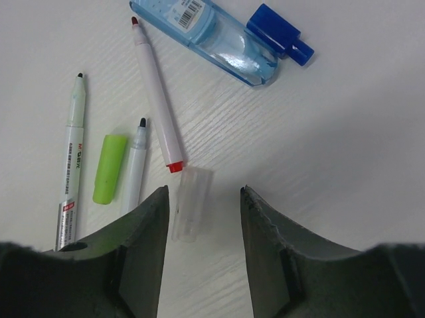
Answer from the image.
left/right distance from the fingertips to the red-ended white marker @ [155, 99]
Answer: left 2.6cm
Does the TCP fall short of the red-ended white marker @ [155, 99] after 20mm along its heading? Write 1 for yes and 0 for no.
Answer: 1
